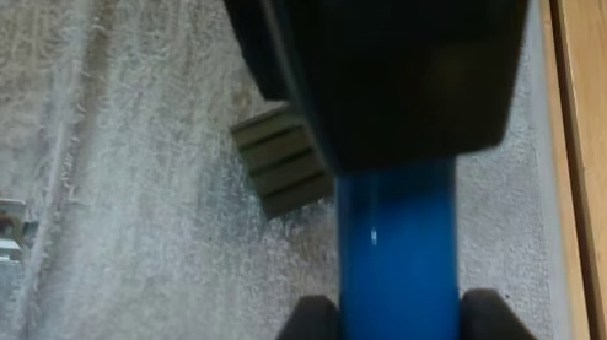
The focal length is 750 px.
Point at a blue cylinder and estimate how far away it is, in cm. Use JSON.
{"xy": [396, 214], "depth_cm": 8.8}
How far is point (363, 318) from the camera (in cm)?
9.1
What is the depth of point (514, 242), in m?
0.302
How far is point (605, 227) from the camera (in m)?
0.305
